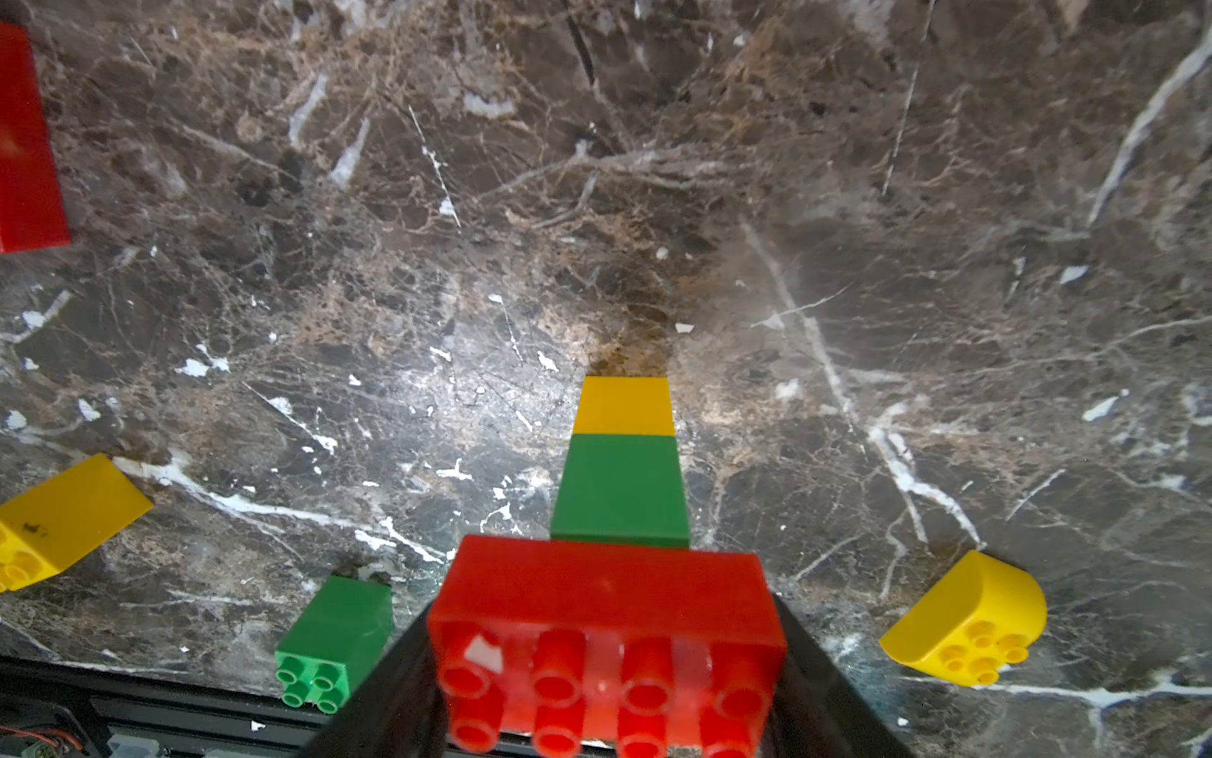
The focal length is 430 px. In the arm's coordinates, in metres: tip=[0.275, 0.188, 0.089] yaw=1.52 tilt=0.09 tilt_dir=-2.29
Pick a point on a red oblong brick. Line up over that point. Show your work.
Red oblong brick: at (606, 630)
Spot straight below the gripper: (607, 619)
Offset right in the picture ≈ 0.001 m
Offset up in the picture ≈ 0.017 m, after correcting for the viewing angle (in raw pixels, the point is below the landing spot)
Picture right, in the arm's axes = (cos(yaw), sin(yaw)) = (cos(1.52), sin(1.52)) = (0.051, 0.999)
Picture up, in the arm's axes = (-sin(yaw), cos(yaw)) = (-0.999, 0.051)
Move = offset right · picture right + offset up · picture up = 0.001 · (0.051, 0.999) + 0.017 · (-0.999, 0.051) = (-0.017, 0.002) m
Goal = tip + move = (0.275, 0.188) + (-0.017, 0.002) = (0.258, 0.190) m
Distance to move = √((-0.017)² + 0.002²) = 0.017 m
Lined up before the move (within 0.02 m)? 0.017 < 0.02, so yes
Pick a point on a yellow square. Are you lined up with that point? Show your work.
Yellow square: at (622, 403)
Spot straight below the gripper: (607, 619)
Offset right in the picture ≈ 0.001 m
Offset up in the picture ≈ 0.020 m
Picture right, in the arm's axes = (cos(yaw), sin(yaw)) = (cos(1.52), sin(1.52)) = (0.051, 0.999)
Picture up, in the arm's axes = (-sin(yaw), cos(yaw)) = (-0.999, 0.051)
Move = offset right · picture right + offset up · picture up = 0.001 · (0.051, 0.999) + 0.020 · (-0.999, 0.051) = (-0.020, 0.002) m
Goal = tip + move = (0.275, 0.188) + (-0.020, 0.002) = (0.255, 0.190) m
Distance to move = √((-0.020)² + 0.002²) = 0.02010 m
Lined up (within 0.02 m)? 0.02010 ≥ 0.02, so no
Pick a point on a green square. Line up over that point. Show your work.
Green square: at (620, 489)
Spot straight below the gripper: (607, 619)
Offset right in the picture ≈ 0.002 m
Offset up in the picture ≈ 0.017 m
Picture right, in the arm's axes = (cos(yaw), sin(yaw)) = (cos(1.52), sin(1.52)) = (0.051, 0.999)
Picture up, in the arm's axes = (-sin(yaw), cos(yaw)) = (-0.999, 0.051)
Move = offset right · picture right + offset up · picture up = 0.002 · (0.051, 0.999) + 0.017 · (-0.999, 0.051) = (-0.017, 0.003) m
Goal = tip + move = (0.275, 0.188) + (-0.017, 0.003) = (0.258, 0.191) m
Distance to move = √((-0.017)² + 0.003²) = 0.017 m
Lined up before the move (within 0.02 m)? 0.017 < 0.02, so yes
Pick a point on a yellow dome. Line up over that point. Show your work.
Yellow dome: at (967, 623)
Spot straight below the gripper: (607, 619)
Offset right in the picture ≈ 0.147 m
Offset up in the picture ≈ -0.073 m
Picture right, in the arm's axes = (cos(yaw), sin(yaw)) = (cos(1.52), sin(1.52)) = (0.051, 0.999)
Picture up, in the arm's axes = (-sin(yaw), cos(yaw)) = (-0.999, 0.051)
Move = offset right · picture right + offset up · picture up = 0.147 · (0.051, 0.999) + (-0.073) · (-0.999, 0.051) = (0.080, 0.143) m
Goal = tip + move = (0.275, 0.188) + (0.080, 0.143) = (0.355, 0.331) m
Distance to move = √(0.080² + 0.143²) = 0.164 m
Lined up before the move (within 0.02 m)? 0.164 ≥ 0.02, so no
